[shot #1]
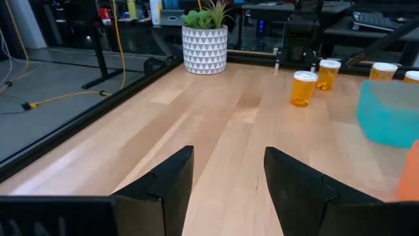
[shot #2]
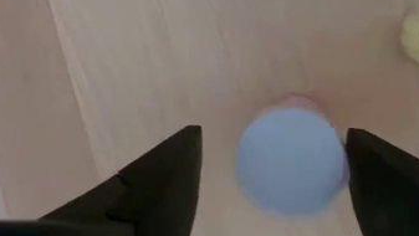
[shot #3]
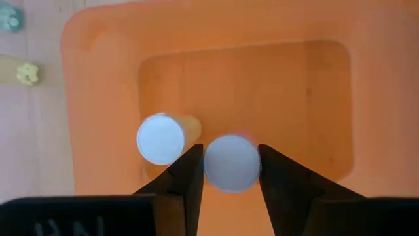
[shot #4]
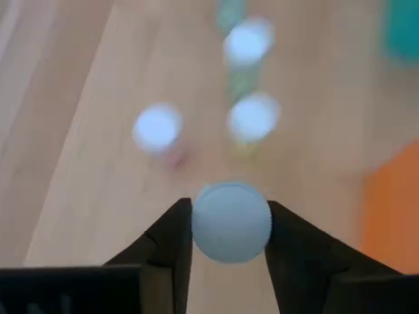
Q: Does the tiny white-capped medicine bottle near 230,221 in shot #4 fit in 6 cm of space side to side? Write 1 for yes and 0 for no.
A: 1
